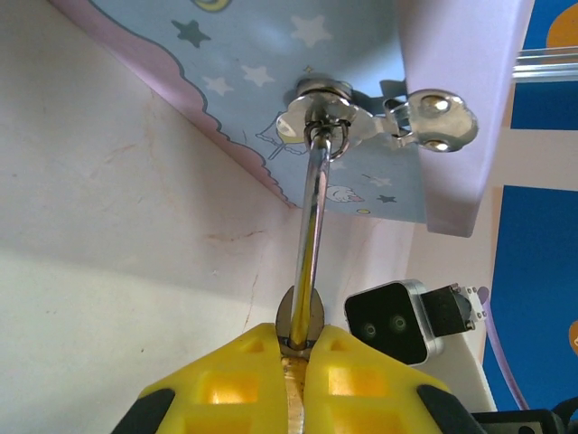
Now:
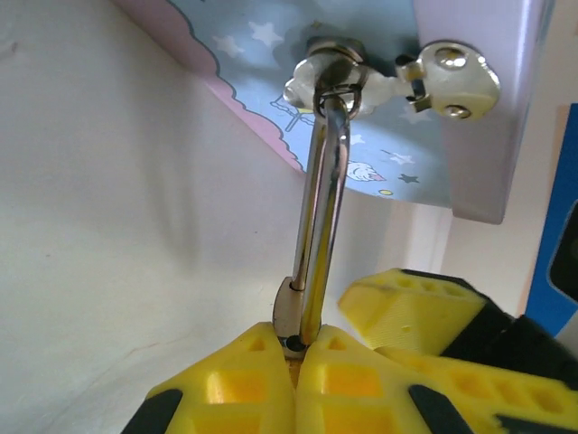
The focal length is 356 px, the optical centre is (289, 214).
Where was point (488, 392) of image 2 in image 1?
out of view
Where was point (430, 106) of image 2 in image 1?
moved
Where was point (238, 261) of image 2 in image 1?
[118, 387]
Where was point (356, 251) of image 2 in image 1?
hidden
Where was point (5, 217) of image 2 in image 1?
out of view
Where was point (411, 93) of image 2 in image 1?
moved
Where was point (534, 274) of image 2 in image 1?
[484, 351]
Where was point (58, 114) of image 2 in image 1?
out of view
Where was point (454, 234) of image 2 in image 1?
hidden
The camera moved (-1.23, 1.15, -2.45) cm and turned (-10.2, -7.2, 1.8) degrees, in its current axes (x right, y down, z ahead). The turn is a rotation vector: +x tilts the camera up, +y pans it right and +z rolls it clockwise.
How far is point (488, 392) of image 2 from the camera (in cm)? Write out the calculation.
Match in image 1: out of view, so can't triangulate
Depth ≈ 10.0 cm
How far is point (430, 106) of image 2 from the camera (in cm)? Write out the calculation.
Match in image 1: it moved, so can't triangulate
Depth ≈ 6.5 cm
